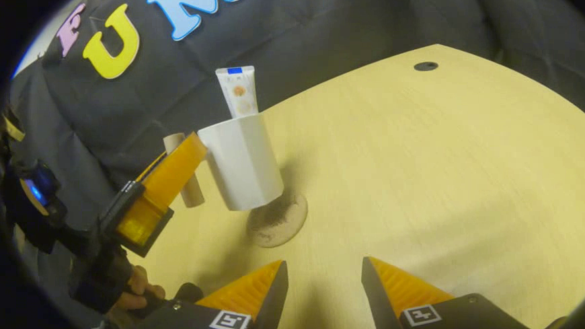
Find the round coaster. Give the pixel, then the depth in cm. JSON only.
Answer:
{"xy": [278, 223], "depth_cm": 26.5}

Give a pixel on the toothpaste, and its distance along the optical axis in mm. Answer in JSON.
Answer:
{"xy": [239, 91], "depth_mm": 240}

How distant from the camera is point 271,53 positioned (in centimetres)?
51.5

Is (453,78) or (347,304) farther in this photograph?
(453,78)

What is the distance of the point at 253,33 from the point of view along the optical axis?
1.561 feet

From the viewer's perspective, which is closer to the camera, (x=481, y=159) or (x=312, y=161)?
(x=481, y=159)

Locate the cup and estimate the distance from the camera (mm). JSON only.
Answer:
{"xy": [243, 163], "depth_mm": 225}

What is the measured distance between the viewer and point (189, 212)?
1.366ft

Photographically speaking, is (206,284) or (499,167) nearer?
(499,167)

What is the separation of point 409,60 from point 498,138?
361 mm

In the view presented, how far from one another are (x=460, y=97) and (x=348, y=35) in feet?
1.248

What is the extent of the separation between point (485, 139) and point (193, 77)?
0.700 m

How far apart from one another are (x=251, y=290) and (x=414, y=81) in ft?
1.452

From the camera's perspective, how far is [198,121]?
0.653 metres

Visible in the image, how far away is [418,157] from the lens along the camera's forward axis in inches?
8.71

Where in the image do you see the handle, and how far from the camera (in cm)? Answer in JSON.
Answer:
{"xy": [191, 186], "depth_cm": 21.4}

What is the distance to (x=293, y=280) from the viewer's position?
19.4 centimetres

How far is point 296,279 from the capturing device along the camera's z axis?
0.194 metres

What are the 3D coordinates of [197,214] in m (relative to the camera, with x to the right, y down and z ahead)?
(-0.194, 0.111, 0.393)

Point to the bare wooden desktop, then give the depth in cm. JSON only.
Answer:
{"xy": [458, 175], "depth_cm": 17.4}

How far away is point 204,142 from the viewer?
0.731ft

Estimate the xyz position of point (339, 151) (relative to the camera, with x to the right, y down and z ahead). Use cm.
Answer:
(6.9, -2.2, 30.7)
